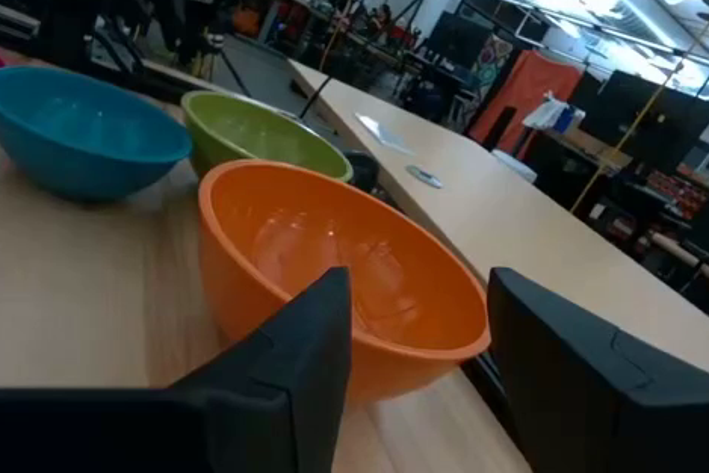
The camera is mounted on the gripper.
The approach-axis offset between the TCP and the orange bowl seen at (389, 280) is 26.8 centimetres.
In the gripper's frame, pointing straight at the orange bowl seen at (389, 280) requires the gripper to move down.
